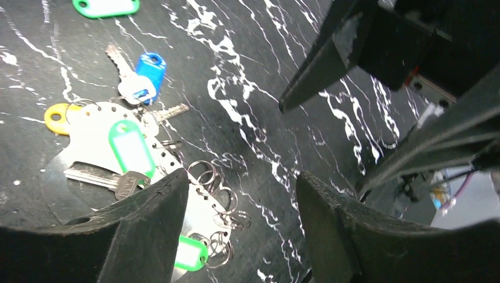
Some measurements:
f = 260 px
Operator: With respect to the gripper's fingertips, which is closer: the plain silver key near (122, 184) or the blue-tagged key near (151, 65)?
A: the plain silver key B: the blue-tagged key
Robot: A
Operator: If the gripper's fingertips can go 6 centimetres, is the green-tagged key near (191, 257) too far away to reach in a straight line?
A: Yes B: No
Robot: A
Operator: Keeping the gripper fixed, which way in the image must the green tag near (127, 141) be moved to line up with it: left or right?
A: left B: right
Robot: B
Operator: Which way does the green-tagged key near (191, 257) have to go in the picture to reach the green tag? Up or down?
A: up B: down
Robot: A
